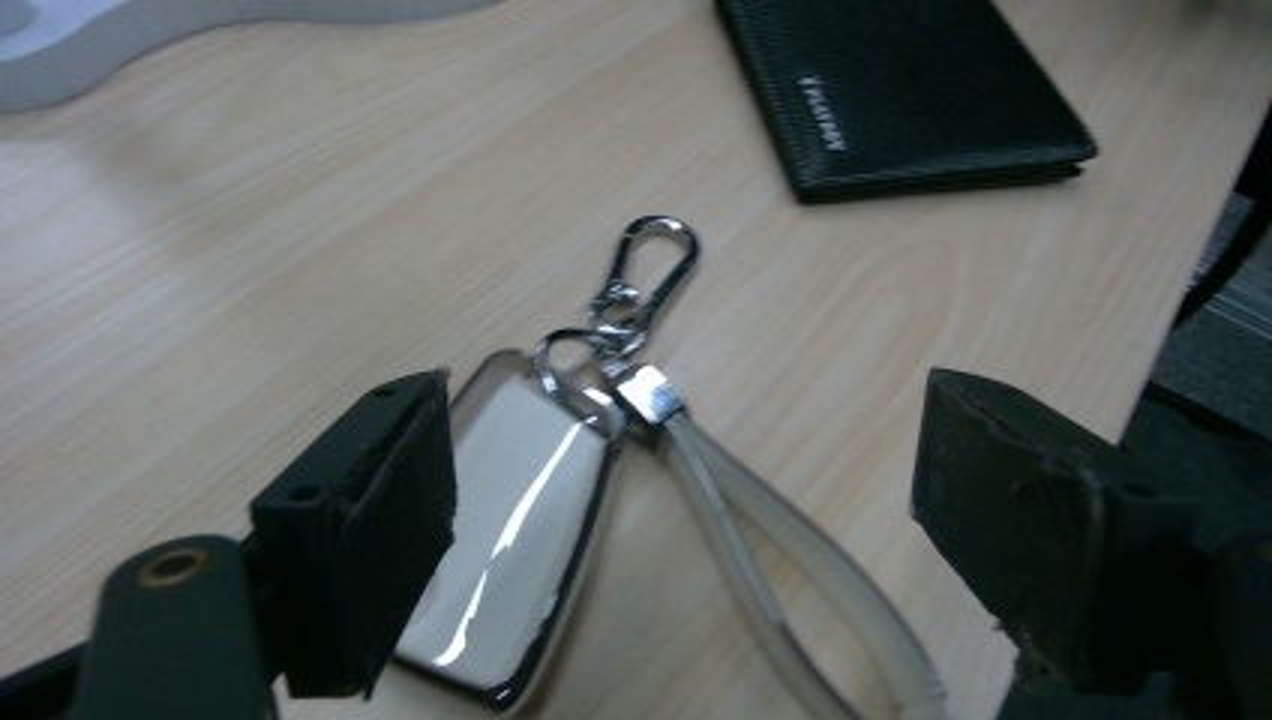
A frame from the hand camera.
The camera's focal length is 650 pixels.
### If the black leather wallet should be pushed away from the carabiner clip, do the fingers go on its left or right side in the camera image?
Left.

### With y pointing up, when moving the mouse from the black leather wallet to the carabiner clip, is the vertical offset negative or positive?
Negative.

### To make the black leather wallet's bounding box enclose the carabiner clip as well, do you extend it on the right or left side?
Left.

